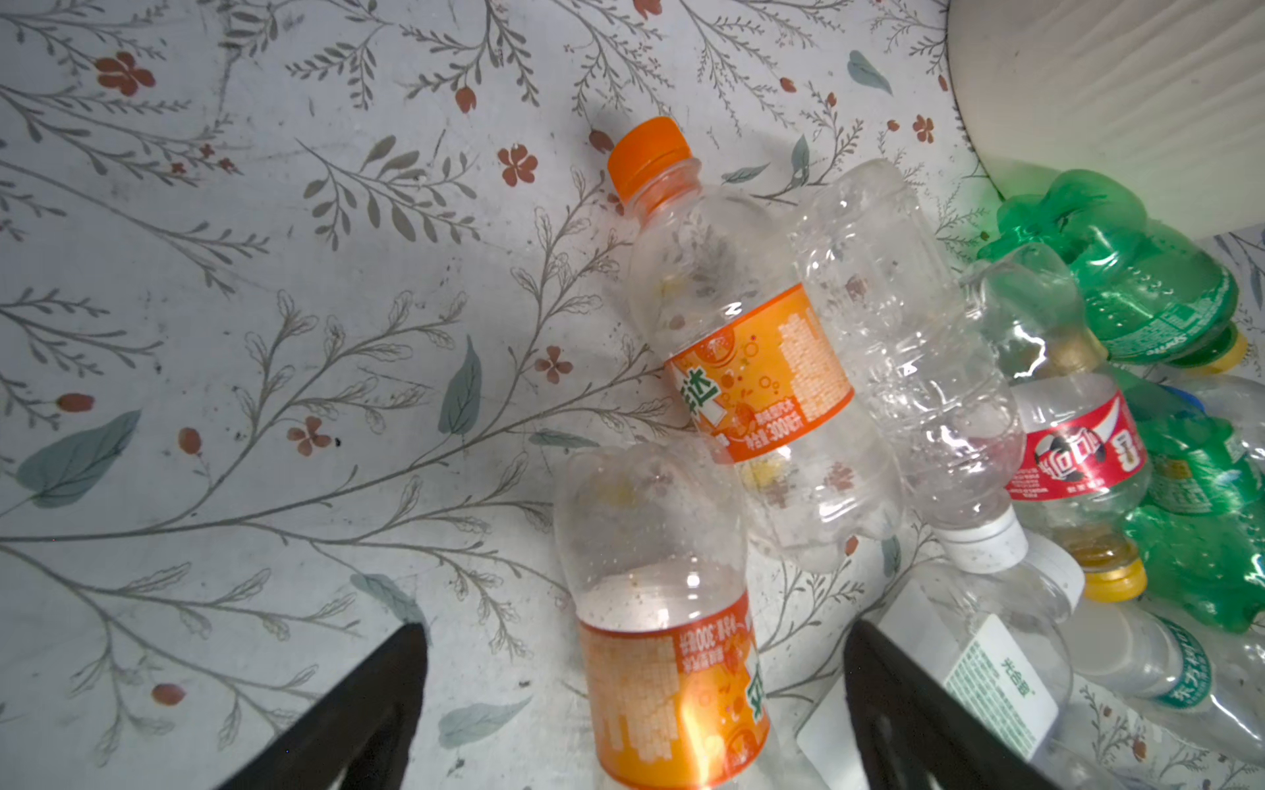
A robot must reject the incorrect claim about distance to the camera. Which does it reject: the green bottle at pixel (1157, 333) is nearer or the orange-label bottle at pixel (761, 382) is nearer?
The green bottle is nearer
If a tool sweeps the orange-label bottle at pixel (761, 382) rightward in the camera image, does the orange-label bottle at pixel (761, 382) get closer to the green bottle at pixel (1157, 333)?
Yes
If a sorter got both items wrong, which would it have put in the 'small' bin: the orange cap at pixel (652, 146) or the orange-label bottle at pixel (761, 382)?
The orange-label bottle
Compared with the orange-label bottle at pixel (761, 382), is the orange cap at pixel (652, 146) the object that calls for a narrower grip from the robot hand?
Yes
Printed on a clear overhead transparency and flipped over, which side of the orange-label bottle at pixel (761, 382) would the green bottle at pixel (1157, 333) show up on, left or right?
Left
